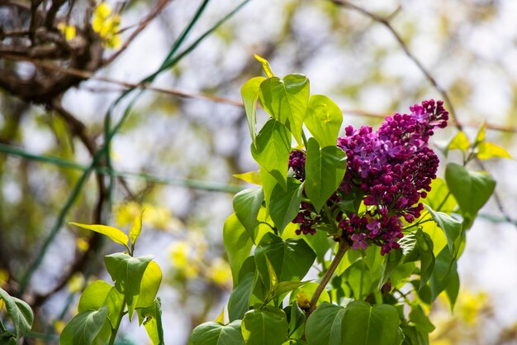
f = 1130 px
- the plant stem at <329, 274>–pixel <371, 258> distance: 59 mm
- the yellowish green leaf at <106, 232> distance to camera: 829 mm
- pixel <319, 197> distance from lens: 789 mm
- camera-to-plant stem at <329, 274> distance: 832 mm
- camera-to-large green leaf at <323, 172> distance: 790 mm
- pixel <371, 258> depth: 879 mm
